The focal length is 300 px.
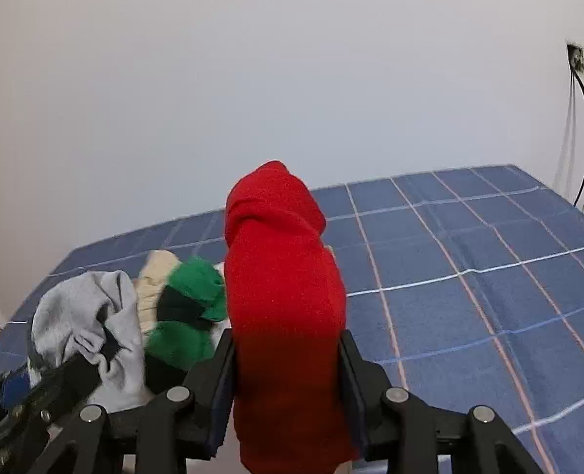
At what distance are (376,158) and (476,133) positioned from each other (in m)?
0.220

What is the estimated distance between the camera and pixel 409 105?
0.487 meters

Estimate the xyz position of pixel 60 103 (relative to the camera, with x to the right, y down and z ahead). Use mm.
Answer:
(-509, -308, 480)

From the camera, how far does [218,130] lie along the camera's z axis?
0.531 metres

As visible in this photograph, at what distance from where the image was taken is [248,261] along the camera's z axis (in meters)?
0.115

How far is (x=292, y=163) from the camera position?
0.563 meters

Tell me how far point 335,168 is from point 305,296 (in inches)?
19.32

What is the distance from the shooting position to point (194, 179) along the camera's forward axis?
23.11 inches

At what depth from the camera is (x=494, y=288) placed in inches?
10.54

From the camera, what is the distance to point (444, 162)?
1.766 feet

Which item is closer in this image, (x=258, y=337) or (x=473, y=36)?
(x=258, y=337)

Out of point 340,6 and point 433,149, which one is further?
point 433,149

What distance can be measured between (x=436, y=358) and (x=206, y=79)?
538 millimetres

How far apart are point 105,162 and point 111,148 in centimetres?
3.8

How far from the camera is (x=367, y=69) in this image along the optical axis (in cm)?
45.8

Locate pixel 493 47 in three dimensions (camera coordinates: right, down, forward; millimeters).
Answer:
(374, -359, 388)

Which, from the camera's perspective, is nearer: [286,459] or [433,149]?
[286,459]

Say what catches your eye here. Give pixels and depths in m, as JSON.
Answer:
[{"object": "blue checked cloth", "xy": [500, 294], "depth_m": 0.259}]
